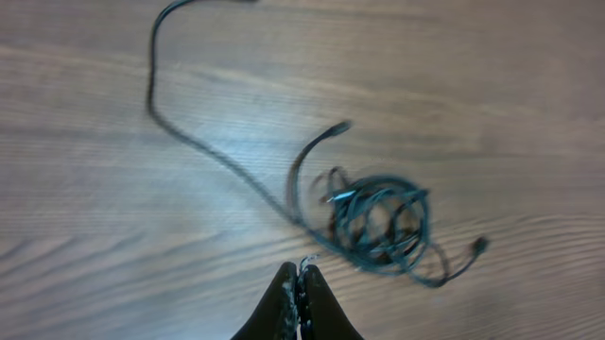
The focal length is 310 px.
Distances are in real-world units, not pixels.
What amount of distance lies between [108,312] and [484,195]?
0.450 metres

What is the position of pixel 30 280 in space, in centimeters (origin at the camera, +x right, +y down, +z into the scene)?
(-21.3, 8.6, 23.8)

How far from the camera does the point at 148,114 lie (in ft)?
0.931

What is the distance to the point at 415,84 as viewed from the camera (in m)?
0.402

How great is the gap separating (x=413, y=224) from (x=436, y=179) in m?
0.068

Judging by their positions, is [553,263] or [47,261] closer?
[47,261]

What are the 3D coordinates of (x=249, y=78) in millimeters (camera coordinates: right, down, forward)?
(-57, -97, 323)

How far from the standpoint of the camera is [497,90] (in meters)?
0.457

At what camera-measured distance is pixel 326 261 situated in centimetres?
32.6

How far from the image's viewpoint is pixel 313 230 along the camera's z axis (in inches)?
12.80

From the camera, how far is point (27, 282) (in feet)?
0.778

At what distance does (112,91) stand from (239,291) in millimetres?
219

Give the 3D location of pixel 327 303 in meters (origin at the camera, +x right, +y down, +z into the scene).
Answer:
(0.005, 0.029, 0.067)

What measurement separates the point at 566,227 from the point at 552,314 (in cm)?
13.4

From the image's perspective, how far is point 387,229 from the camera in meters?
0.357

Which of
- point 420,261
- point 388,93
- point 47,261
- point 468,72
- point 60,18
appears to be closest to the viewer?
point 47,261

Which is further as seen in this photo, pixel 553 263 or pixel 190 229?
pixel 553 263

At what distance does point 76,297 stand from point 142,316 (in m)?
0.054

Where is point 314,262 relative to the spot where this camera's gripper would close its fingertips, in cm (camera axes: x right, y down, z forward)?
(1.2, 6.2, 22.5)

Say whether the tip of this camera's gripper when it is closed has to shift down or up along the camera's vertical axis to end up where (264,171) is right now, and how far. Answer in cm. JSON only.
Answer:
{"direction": "up", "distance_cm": 3.3}

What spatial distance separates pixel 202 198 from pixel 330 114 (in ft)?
0.546

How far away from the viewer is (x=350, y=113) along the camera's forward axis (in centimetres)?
36.0

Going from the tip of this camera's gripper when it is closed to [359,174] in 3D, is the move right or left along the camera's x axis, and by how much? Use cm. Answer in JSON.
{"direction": "right", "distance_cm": 6.6}

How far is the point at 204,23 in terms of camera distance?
12.37 inches

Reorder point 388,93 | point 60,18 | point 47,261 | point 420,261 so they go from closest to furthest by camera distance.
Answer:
point 47,261, point 60,18, point 420,261, point 388,93

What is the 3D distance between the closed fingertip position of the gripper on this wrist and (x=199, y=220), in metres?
0.215

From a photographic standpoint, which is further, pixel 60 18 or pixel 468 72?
pixel 468 72
